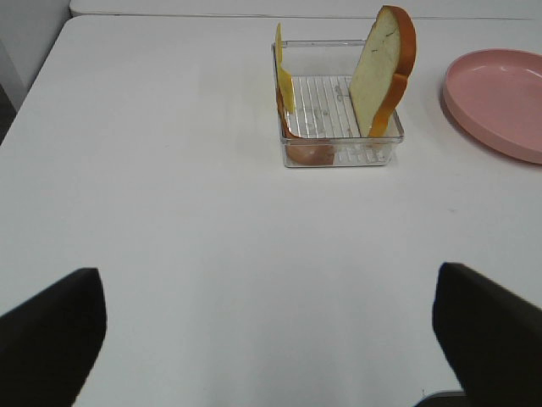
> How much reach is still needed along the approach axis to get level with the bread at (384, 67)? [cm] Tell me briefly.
Approx. 36.5 cm.
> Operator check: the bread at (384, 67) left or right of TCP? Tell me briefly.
Right, I think.
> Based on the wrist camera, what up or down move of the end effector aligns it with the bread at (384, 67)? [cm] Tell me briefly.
3.0 cm up.
